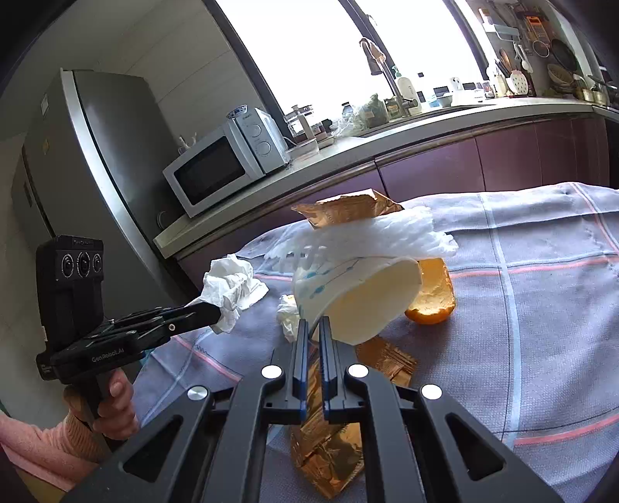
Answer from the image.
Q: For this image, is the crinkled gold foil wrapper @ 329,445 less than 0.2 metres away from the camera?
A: yes
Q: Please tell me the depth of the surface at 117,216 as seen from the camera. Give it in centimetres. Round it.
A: 58 centimetres
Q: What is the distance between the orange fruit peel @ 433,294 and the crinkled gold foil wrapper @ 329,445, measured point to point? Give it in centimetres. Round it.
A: 13 centimetres
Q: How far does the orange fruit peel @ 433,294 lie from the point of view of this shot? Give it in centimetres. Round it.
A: 16 centimetres
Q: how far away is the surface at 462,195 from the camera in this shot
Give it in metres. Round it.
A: 0.28 metres
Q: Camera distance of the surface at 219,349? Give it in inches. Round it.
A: 10 inches
